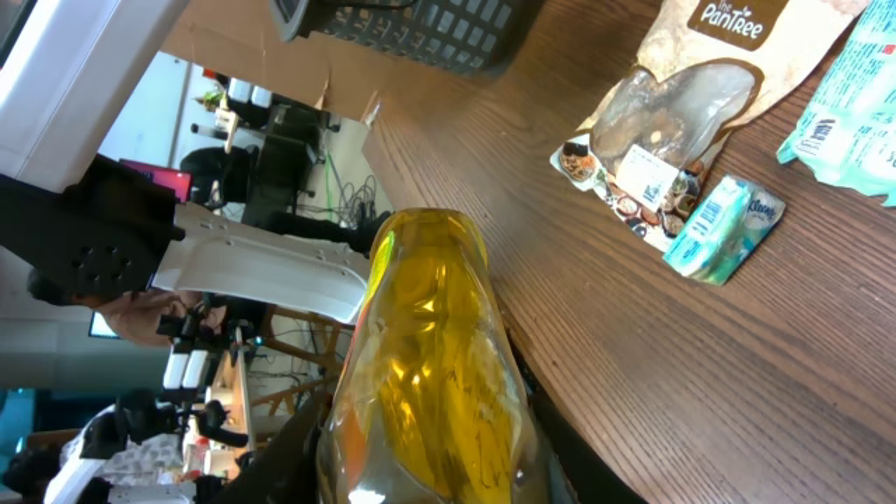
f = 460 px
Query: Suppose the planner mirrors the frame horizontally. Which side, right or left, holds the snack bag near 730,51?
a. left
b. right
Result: a. left
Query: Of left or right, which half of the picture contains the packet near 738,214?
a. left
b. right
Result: b. right
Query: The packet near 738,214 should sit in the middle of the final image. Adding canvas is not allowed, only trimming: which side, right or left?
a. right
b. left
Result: b. left
